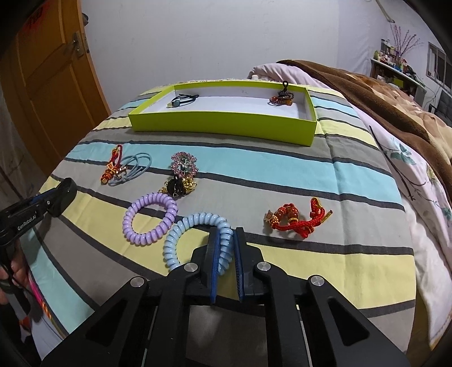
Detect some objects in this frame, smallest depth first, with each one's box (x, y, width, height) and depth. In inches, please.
1. red braided bracelet: [264, 197, 69, 42]; 4.3 in
2. purple coil bracelet: [123, 193, 55, 52]; 5.9 in

